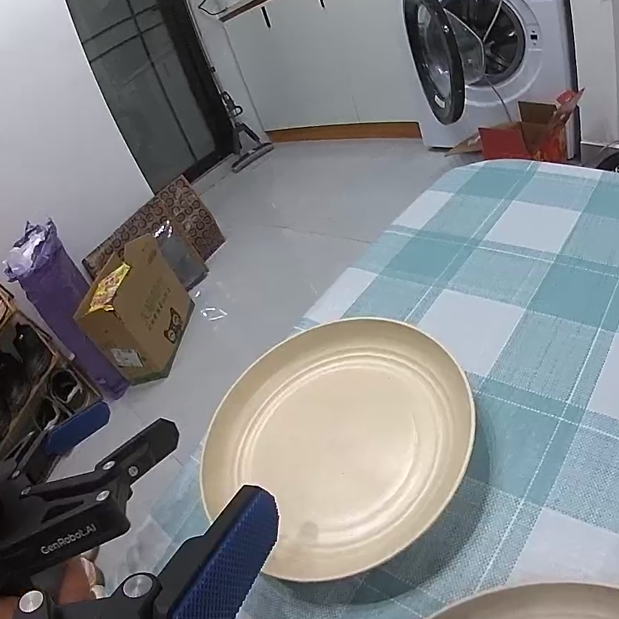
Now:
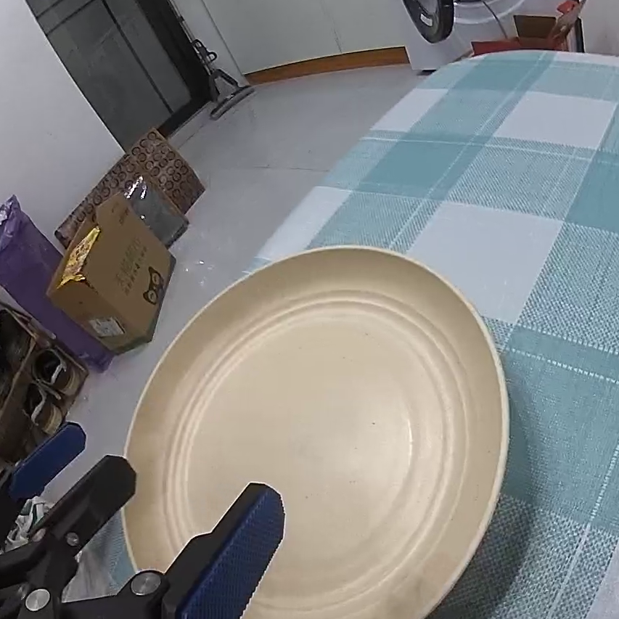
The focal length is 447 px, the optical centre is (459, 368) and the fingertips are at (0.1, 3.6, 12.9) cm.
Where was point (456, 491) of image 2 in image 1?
[440, 474]
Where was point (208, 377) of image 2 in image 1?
[268, 401]
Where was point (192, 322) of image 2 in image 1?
[255, 364]
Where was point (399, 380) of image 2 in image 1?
[409, 407]
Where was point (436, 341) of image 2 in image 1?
[434, 384]
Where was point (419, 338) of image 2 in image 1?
[423, 382]
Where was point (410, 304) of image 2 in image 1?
[418, 360]
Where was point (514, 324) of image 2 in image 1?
[485, 376]
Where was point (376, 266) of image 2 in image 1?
[396, 333]
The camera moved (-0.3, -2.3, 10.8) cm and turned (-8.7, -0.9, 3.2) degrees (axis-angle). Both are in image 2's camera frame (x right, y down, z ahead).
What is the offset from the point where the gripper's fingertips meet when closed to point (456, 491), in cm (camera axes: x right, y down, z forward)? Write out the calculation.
In image 1: (440, 474)
Lens distortion: small
Corrected for the turn = (440, 474) rotated by (8.7, 0.9, -3.2) degrees = (451, 405)
Disparity in y = 405 - 491 = -86 px
Pixels from centre = 405 - 368 = 37 px
Depth = (focal length * move down - pixels from centre * move ahead) / disparity = (447 * (-2.3) - 37 * 10.8) / (-86) = (-1028.1 - 399.6) / (-86) = -1427.7 / (-86) = 16.6 cm
Right of the camera = (x - centre x) * depth / focal length = (456 - 459) * 16.6 / 447 = -0.1 cm
Down from the camera = (y - centre y) * depth / focal length = (491 - 368) * 16.6 / 447 = 4.6 cm
From the fingertips = (right, down, depth) - fingertips = (-0.1, 4.6, 16.6) - (0.1, 3.6, 12.9) = (-0.2, 1.0, 3.7) cm
Between the fingers? no
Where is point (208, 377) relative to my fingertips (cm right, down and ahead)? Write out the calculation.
In image 1: (268, 401)
Lens distortion: too large to triangulate
Estimated depth: about 21.8 cm
Right of the camera: about -13.8 cm
Down from the camera: about 0.5 cm
From the fingertips = (right, down, depth) - fingertips = (-13.8, 0.5, 21.8) - (0.1, 3.6, 12.9) = (-13.9, -3.1, 8.9) cm
Between the fingers? no
